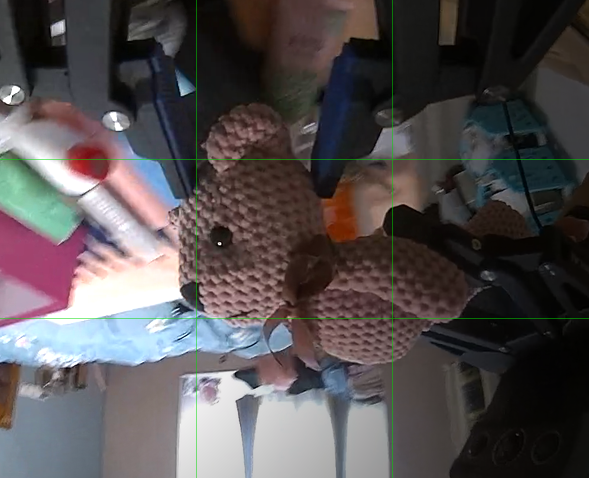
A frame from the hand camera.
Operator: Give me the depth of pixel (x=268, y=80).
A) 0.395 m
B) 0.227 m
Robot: B)
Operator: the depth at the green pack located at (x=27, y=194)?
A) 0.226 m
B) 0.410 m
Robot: A)
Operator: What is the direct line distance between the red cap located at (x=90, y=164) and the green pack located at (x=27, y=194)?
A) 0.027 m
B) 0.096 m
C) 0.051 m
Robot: B)
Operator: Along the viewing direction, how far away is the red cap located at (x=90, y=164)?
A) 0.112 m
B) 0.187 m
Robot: B)
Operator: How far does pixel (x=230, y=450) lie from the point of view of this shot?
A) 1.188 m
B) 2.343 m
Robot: B)
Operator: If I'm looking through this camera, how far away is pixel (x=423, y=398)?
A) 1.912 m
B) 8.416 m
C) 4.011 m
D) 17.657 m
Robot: A)
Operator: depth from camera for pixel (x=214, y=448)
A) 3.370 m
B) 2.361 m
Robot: B)
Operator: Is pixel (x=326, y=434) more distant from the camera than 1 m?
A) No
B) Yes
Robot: B)
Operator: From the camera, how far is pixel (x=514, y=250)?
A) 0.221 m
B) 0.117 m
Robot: B)
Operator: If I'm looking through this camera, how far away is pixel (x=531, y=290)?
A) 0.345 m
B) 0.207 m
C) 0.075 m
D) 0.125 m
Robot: D)
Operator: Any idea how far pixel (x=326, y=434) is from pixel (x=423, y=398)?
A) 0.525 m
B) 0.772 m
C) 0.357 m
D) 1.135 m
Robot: B)
